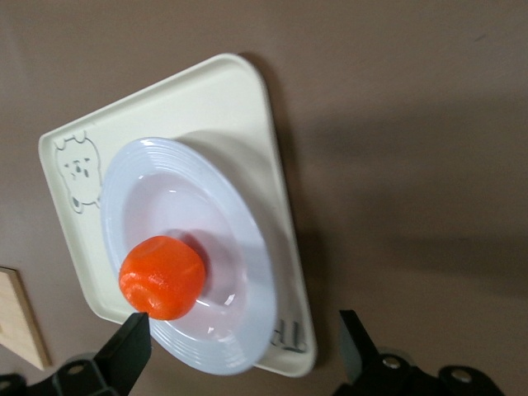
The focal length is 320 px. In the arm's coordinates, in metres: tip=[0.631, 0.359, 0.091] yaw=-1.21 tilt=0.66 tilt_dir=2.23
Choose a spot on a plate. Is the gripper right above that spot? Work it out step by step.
Plate: pixel (162, 190)
Going straight down, the gripper lands at: (326, 248)
Gap right in the picture ≈ -0.163 m
Gap up in the picture ≈ 0.025 m
Picture right, in the arm's axes = (cos(yaw), sin(yaw)) = (cos(-1.21), sin(-1.21)) = (0.353, -0.936)
Picture up, in the arm's axes = (-sin(yaw), cos(yaw)) = (0.936, 0.353)
Move = gap right · picture right + gap up · picture up = -0.163 · (0.353, -0.936) + 0.025 · (0.936, 0.353) = (-0.034, 0.161) m
New position = tip + move = (0.631, 0.359) + (-0.034, 0.161) = (0.597, 0.520) m
Length of the move = √((-0.034)² + 0.161²) = 0.165 m
Lined up (within 0.02 m)? 0.165 ≥ 0.02, so no
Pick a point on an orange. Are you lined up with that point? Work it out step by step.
Orange: pixel (162, 274)
Going straight down, the gripper lands at: (326, 248)
Gap right in the picture ≈ -0.108 m
Gap up in the picture ≈ -0.025 m
Picture right, in the arm's axes = (cos(yaw), sin(yaw)) = (cos(-1.21), sin(-1.21)) = (0.353, -0.936)
Picture up, in the arm's axes = (-sin(yaw), cos(yaw)) = (0.936, 0.353)
Move = gap right · picture right + gap up · picture up = -0.108 · (0.353, -0.936) + (-0.025) · (0.936, 0.353) = (-0.062, 0.092) m
New position = tip + move = (0.631, 0.359) + (-0.062, 0.092) = (0.569, 0.451) m
Length of the move = √((-0.062)² + 0.092²) = 0.111 m
Lined up (within 0.02 m)? 0.111 ≥ 0.02, so no
